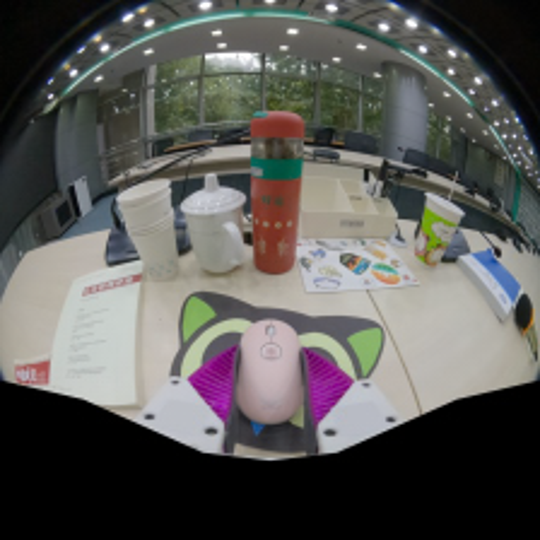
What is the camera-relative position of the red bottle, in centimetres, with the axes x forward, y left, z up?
(19.7, -0.6, 14.5)
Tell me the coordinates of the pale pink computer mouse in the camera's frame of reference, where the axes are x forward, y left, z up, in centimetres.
(12.6, 0.1, -7.7)
